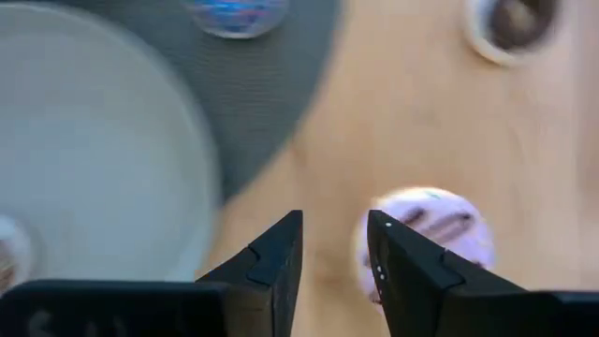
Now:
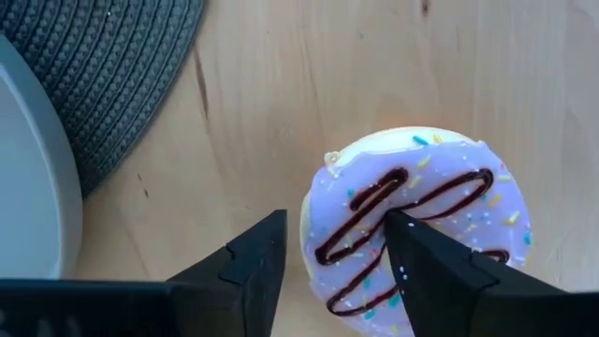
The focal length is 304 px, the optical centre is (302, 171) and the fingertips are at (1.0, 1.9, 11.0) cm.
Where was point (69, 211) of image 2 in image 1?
[216, 219]
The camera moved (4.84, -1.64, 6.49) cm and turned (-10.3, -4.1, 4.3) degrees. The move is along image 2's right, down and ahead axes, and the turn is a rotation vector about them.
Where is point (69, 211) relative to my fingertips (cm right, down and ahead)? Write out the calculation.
Match in image 1: (216, 219)
Lens distortion: small
Without the rotation = (216, 219) rotated by (10.3, 4.1, -4.3) degrees = (242, 169)
Disparity in x = 242 - 69 = 173 px
Pixels from centre = 242 - 302 = -60 px
Depth = (focal length * move right - pixels from centre * move ahead) / disparity = (304 * 4.84 - (-60) * 6.49) / 173 = (1471.36 - (-389.4)) / 173 = 1860.76 / 173 = 10.8 cm
Right of the camera = (x - centre x) * depth / focal length = (69 - 302) * 10.8 / 304 = -8.3 cm
Down from the camera = (y - centre y) * depth / focal length = (211 - 171) * 10.8 / 304 = 1.4 cm
Offset = (right, down, depth) - fingertips = (-8.3, 1.4, 10.8) - (1.0, 1.9, 11.0) = (-9.3, -0.5, -0.2) cm
Would closing now pinch that exact spot? no
